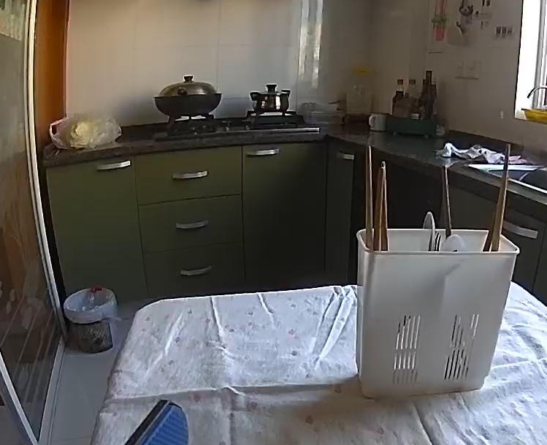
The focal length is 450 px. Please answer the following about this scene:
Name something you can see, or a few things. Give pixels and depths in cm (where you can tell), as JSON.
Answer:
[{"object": "white slotted utensil holder", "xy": [434, 310], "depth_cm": 37.5}, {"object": "bin", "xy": [90, 318], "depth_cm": 172.9}, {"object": "wok", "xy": [188, 98], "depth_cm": 198.3}, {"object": "glass sliding door", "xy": [3, 167]}]

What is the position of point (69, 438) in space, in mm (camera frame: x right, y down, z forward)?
(-719, 668, 1266)

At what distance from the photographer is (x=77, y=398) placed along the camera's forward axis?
1466 mm

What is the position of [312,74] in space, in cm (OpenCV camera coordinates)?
(19.4, -85.6, 251.0)

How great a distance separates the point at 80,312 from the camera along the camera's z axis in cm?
173.4

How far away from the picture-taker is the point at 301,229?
2.152m

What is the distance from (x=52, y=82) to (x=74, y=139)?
42.9 centimetres

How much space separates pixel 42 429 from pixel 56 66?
165.1 centimetres

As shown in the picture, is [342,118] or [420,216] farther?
[342,118]

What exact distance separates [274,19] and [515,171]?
5.466 feet

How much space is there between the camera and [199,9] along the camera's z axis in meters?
2.232

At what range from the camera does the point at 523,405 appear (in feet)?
1.230

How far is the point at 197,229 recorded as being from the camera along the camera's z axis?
6.595 feet

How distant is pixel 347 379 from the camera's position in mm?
445

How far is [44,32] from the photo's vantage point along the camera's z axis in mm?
1759

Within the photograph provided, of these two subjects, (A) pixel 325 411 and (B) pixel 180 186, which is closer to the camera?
(A) pixel 325 411

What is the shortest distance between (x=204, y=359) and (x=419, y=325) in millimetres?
250

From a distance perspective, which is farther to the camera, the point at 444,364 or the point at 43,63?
the point at 43,63
